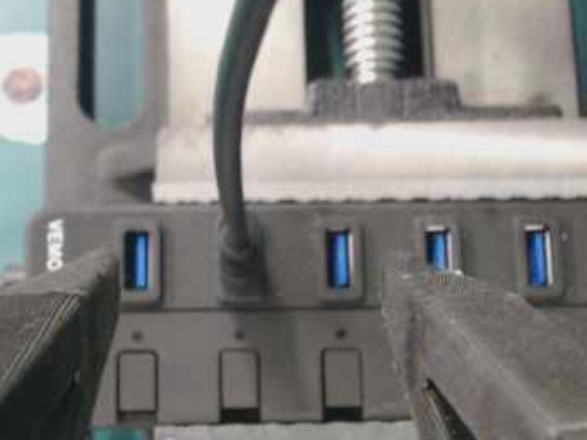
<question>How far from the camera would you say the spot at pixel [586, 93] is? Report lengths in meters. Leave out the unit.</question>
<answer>0.299</answer>
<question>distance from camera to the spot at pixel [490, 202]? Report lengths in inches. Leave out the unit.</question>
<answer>9.2</answer>
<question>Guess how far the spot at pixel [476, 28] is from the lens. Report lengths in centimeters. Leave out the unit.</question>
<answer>27.0</answer>
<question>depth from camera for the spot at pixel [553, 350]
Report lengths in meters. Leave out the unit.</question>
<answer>0.113</answer>
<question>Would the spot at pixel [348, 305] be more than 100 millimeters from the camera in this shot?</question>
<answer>Yes</answer>
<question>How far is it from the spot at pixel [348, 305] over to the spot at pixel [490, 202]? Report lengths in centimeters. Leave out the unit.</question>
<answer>3.8</answer>
